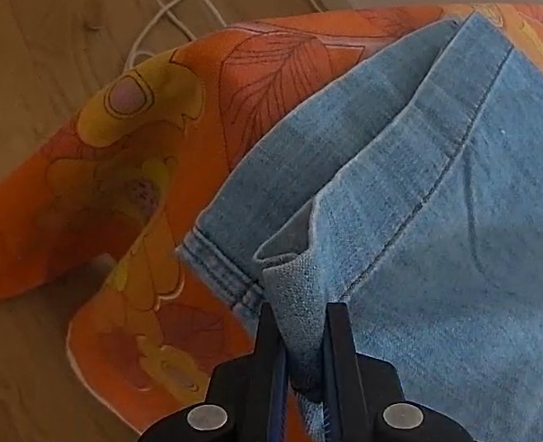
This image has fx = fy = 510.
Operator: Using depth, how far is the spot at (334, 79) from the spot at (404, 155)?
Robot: 0.041 metres.
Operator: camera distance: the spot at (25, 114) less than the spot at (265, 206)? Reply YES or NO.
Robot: NO.
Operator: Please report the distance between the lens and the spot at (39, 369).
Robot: 0.377 metres.
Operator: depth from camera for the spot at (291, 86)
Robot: 0.170 metres.
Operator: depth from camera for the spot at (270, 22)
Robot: 0.181 metres.
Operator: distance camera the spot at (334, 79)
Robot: 0.183 metres.
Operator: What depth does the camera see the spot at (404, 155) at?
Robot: 0.166 metres.
